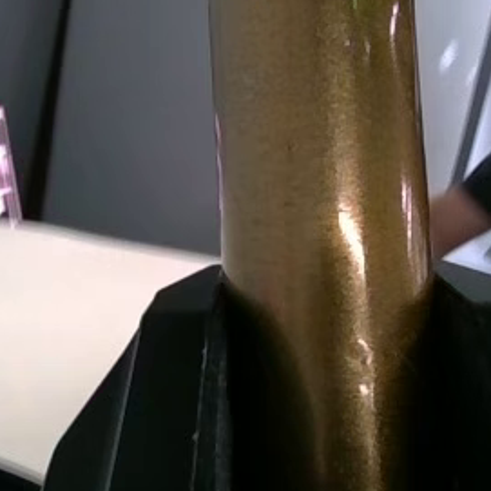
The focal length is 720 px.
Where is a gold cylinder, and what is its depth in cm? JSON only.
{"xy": [341, 464], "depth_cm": 7.5}
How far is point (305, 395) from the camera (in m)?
0.076
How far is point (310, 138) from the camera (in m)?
0.080
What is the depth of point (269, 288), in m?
0.080
